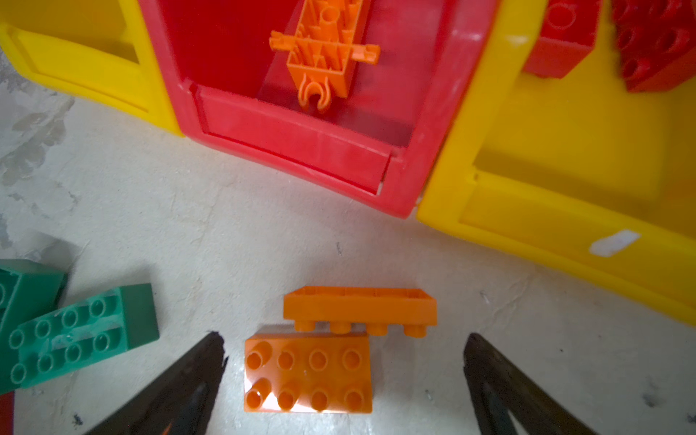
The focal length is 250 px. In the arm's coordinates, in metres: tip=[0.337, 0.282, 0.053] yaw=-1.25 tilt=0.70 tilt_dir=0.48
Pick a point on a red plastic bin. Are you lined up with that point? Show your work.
Red plastic bin: pixel (365, 148)
Where the gripper would land if lowered vertically: (349, 337)
Offset right in the picture ≈ 0.012 m
Offset up in the picture ≈ 0.073 m
Picture right, in the arm's axes = (cos(yaw), sin(yaw)) = (cos(-1.25), sin(-1.25)) = (0.315, -0.949)
Picture up, in the arm's axes = (-sin(yaw), cos(yaw)) = (0.949, 0.315)
Move = offset right × picture right + offset up × picture up = 0.012 × (0.315, -0.949) + 0.073 × (0.949, 0.315) = (0.073, 0.012) m
Goal = tip + move = (0.337, 0.282) + (0.073, 0.012) = (0.410, 0.294) m
Distance to move = √(0.073² + 0.012²) = 0.074 m
Lined up (within 0.02 m)? 0.074 ≥ 0.02, so no
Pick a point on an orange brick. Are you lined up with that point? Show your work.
Orange brick: pixel (305, 372)
Where the gripper would land if lowered vertically: (349, 337)
Offset right in the picture ≈ -0.021 m
Offset up in the picture ≈ -0.015 m
Picture right, in the arm's axes = (cos(yaw), sin(yaw)) = (cos(-1.25), sin(-1.25)) = (0.315, -0.949)
Picture up, in the arm's axes = (-sin(yaw), cos(yaw)) = (0.949, 0.315)
Move = offset right × picture right + offset up × picture up = -0.021 × (0.315, -0.949) + (-0.015) × (0.949, 0.315) = (-0.021, 0.015) m
Goal = tip + move = (0.337, 0.282) + (-0.021, 0.015) = (0.316, 0.297) m
Distance to move = √((-0.021)² + 0.015²) = 0.026 m
Lined up (within 0.02 m)? 0.026 ≥ 0.02, so no
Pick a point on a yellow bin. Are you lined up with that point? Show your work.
Yellow bin: pixel (564, 177)
Where the gripper would land if lowered vertically: (349, 337)
Offset right in the picture ≈ 0.112 m
Offset up in the picture ≈ 0.073 m
Picture right, in the arm's axes = (cos(yaw), sin(yaw)) = (cos(-1.25), sin(-1.25)) = (0.315, -0.949)
Picture up, in the arm's axes = (-sin(yaw), cos(yaw)) = (0.949, 0.315)
Move = offset right × picture right + offset up × picture up = 0.112 × (0.315, -0.949) + 0.073 × (0.949, 0.315) = (0.105, -0.083) m
Goal = tip + move = (0.337, 0.282) + (0.105, -0.083) = (0.442, 0.199) m
Distance to move = √(0.105² + (-0.083)²) = 0.134 m
Lined up (within 0.02 m)? 0.134 ≥ 0.02, so no
